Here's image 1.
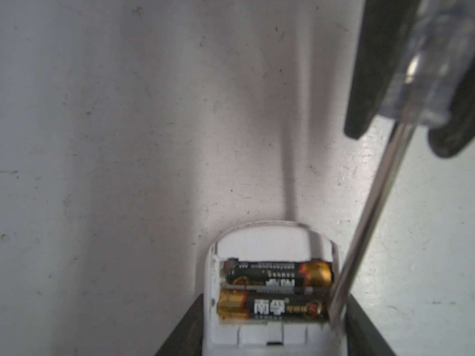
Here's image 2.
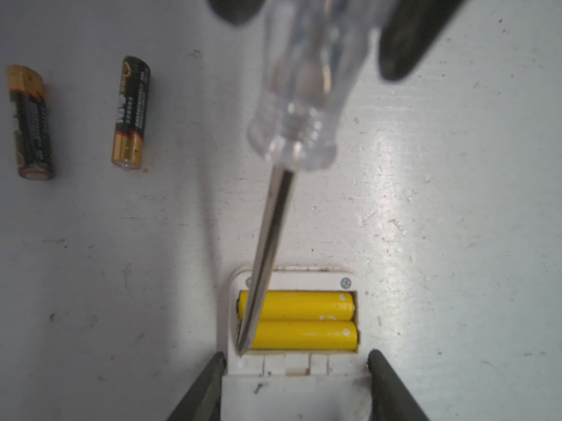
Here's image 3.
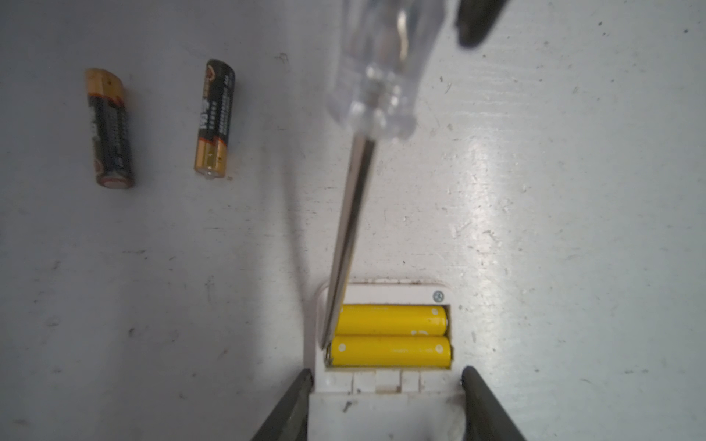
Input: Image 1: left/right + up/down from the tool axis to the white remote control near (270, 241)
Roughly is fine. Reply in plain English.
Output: It needs 2 mm to the right and 27 mm up.
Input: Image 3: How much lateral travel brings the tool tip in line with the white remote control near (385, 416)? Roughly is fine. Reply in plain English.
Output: Just about 2 mm to the right.
